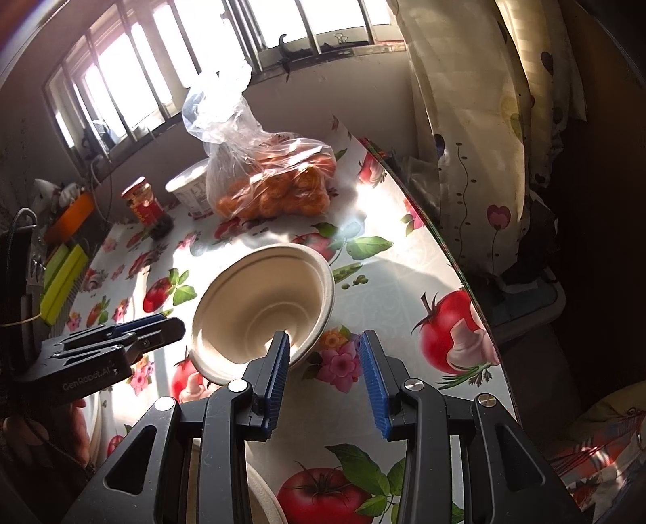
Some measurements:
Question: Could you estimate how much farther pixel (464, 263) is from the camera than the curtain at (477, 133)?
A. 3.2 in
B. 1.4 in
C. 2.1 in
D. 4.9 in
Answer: D. 4.9 in

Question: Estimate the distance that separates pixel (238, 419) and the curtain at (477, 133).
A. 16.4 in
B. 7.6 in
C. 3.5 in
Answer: A. 16.4 in

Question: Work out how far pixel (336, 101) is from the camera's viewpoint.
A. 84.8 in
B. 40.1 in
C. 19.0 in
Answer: C. 19.0 in

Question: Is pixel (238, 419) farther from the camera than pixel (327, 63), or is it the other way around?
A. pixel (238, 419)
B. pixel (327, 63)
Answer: B. pixel (327, 63)

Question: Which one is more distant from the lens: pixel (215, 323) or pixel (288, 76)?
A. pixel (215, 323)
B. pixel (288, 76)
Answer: B. pixel (288, 76)

